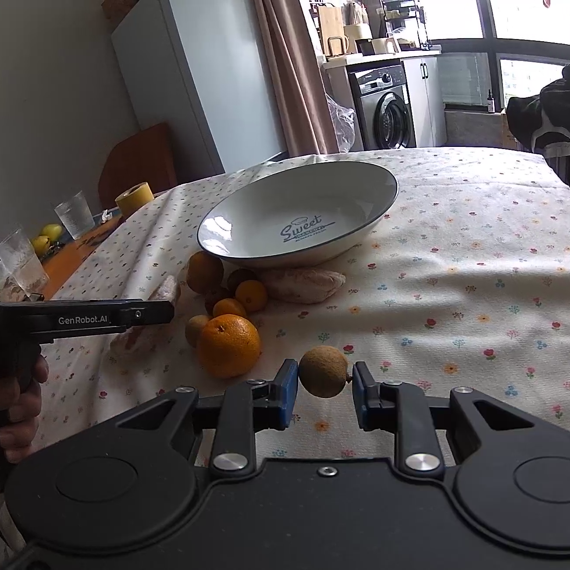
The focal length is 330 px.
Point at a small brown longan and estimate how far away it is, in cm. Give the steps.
Pixel: (323, 372)
Edges: (320, 345), (327, 398)
Apparent size = √((327 − 320)² + (398 − 345)²) = 53 px
Actual size ≈ 2.3 cm
Distance = focal length × actual size ÷ apparent size = 330 × 2.3 ÷ 53 = 14.3 cm
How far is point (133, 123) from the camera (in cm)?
116.9
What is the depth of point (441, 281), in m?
0.23
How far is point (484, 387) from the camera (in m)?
0.16
